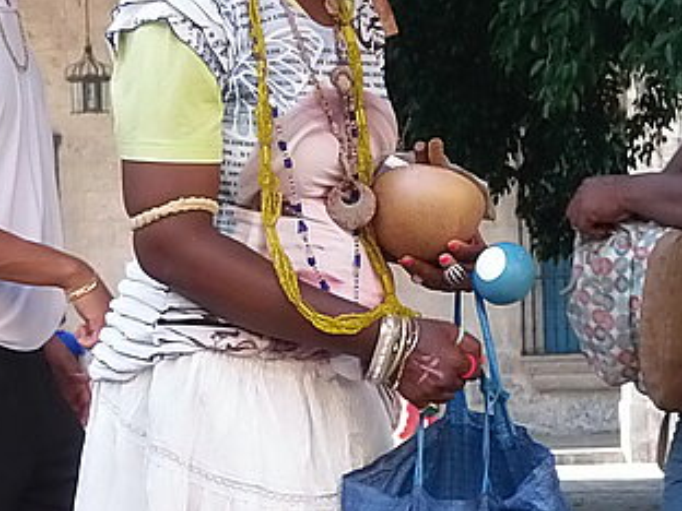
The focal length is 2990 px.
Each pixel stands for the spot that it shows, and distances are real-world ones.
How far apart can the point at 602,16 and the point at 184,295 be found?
26.8ft

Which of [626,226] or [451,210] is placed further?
[626,226]

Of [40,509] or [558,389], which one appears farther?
[558,389]

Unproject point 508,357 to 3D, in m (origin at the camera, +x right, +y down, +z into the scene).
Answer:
(1.89, 1.15, 33.79)

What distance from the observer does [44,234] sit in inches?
221

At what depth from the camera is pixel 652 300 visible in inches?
223

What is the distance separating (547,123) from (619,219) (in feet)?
34.0

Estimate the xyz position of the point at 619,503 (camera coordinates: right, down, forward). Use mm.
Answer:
(2091, 1863, 22410)

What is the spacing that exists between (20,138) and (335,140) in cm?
143

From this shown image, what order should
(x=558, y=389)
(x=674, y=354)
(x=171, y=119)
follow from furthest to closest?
(x=558, y=389) > (x=674, y=354) > (x=171, y=119)

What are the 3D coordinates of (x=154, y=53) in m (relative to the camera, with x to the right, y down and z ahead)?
(-0.26, -0.28, 4.11)

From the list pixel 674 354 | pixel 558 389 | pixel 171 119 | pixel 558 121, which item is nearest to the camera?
pixel 171 119

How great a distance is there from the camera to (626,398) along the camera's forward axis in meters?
29.8

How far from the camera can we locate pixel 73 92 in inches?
1350

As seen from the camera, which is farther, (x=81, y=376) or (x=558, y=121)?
(x=558, y=121)

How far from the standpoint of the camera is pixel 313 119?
427 cm

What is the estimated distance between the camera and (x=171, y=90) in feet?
13.4

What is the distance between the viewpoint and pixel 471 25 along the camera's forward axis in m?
15.4

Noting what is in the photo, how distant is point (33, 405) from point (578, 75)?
6.88 m

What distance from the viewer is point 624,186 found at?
5721mm

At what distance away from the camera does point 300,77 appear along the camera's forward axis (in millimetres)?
4263

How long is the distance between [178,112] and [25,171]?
156 cm

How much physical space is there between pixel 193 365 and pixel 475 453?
0.41 meters
